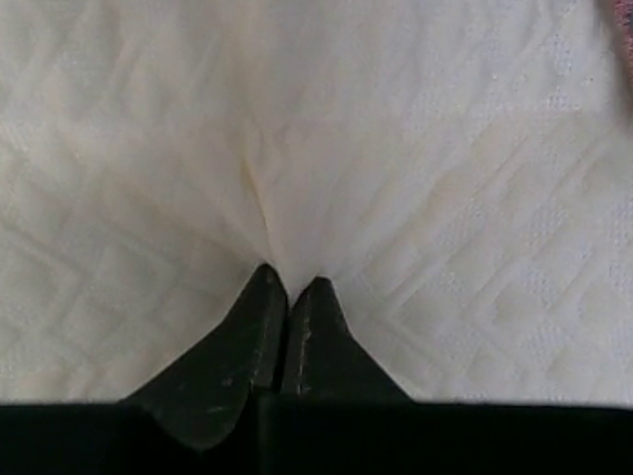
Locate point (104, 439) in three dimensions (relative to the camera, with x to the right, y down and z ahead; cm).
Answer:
(-1.1, 1.0, 3.7)

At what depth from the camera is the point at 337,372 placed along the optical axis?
9.1 centimetres

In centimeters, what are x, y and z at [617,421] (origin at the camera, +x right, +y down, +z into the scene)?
(1.4, 0.9, 3.3)

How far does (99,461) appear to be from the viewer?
0.118 feet

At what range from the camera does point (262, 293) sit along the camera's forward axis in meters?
0.125

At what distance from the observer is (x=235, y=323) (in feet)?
0.361

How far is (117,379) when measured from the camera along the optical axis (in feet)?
0.551

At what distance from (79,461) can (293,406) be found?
0.010 meters

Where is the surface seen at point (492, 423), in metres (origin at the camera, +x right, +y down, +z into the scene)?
(0.008, 0.009, 0.034)

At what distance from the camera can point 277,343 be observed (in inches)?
4.12

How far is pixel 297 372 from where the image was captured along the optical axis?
0.091m

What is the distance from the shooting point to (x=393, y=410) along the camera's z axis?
0.113 feet

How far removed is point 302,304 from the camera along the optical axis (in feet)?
0.399
